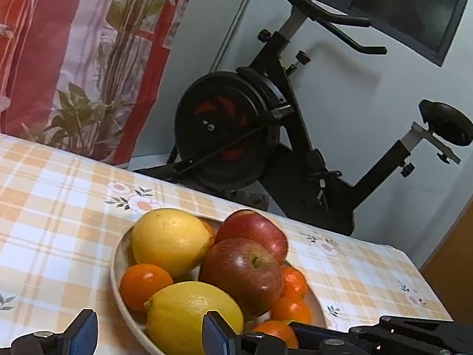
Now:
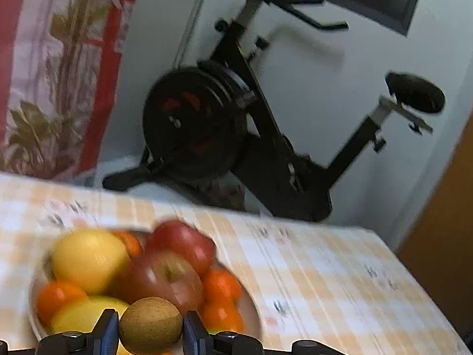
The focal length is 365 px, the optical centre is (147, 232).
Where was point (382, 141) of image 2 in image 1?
[410, 167]
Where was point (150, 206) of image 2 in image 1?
[209, 200]
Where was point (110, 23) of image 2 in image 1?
[163, 18]
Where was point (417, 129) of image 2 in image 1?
[445, 159]
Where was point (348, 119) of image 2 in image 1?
[377, 142]
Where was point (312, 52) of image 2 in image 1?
[349, 72]
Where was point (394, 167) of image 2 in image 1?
[418, 194]
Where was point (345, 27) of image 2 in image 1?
[384, 51]
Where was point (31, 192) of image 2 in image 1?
[94, 171]
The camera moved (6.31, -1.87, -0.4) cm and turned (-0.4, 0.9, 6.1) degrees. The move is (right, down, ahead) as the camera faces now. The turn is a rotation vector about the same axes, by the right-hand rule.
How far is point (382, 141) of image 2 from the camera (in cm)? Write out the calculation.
In image 1: (410, 167)
Lens distortion: too large to triangulate
Depth by eye ≈ 94.9 cm
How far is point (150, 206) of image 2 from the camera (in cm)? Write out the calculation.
In image 1: (209, 200)
Lens distortion: small
Without the rotation = (209, 200) rotated by (0.4, -0.9, -6.1) degrees = (199, 191)
Parallax in x = 199 - 150 = 49 px
Pixels from centre = 199 - 147 = 52 px
Depth = (focal length × move right - pixels from centre × move ahead) / parallax = (365 × 6.31 - 52 × (-0.4)) / 49 = (2303.15 - (-20.8)) / 49 = 2323.95 / 49 = 47.4 cm
